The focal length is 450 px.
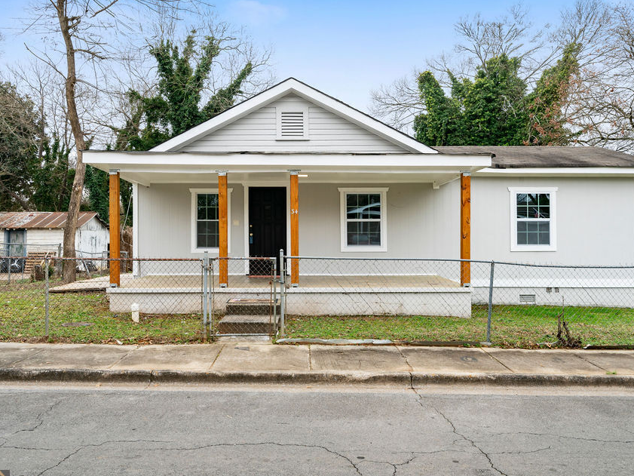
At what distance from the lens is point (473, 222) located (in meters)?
12.0

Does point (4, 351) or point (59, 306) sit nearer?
point (4, 351)

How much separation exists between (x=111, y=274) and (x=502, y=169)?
9719 mm

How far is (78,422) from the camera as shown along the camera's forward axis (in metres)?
4.39

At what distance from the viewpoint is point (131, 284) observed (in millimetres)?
10144

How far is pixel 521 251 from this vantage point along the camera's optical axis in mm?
11999

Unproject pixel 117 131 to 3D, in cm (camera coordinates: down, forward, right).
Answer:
(-520, 2206, -976)

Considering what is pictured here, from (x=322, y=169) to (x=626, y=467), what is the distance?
7.50 metres

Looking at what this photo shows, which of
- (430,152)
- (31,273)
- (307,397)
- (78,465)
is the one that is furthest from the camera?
(31,273)

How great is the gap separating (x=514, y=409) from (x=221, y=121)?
8815mm

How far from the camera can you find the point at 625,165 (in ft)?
38.0

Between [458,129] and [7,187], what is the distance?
3039 centimetres

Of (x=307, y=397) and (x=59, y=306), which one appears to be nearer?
(x=307, y=397)

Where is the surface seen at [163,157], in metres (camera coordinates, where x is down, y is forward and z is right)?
(-1.66, 9.28, -3.16)

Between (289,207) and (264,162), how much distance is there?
199cm

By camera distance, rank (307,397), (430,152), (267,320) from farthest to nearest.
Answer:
(430,152) → (267,320) → (307,397)

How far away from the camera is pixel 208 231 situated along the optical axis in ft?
39.7

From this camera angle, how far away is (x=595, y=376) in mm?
5621

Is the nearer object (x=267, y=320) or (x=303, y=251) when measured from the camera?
(x=267, y=320)

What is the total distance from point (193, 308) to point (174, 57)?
20.5 meters

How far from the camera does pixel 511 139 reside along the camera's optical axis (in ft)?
83.2

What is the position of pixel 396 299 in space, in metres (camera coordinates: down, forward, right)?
(1.30, 9.57, 1.69)

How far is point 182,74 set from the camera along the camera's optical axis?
25142 millimetres
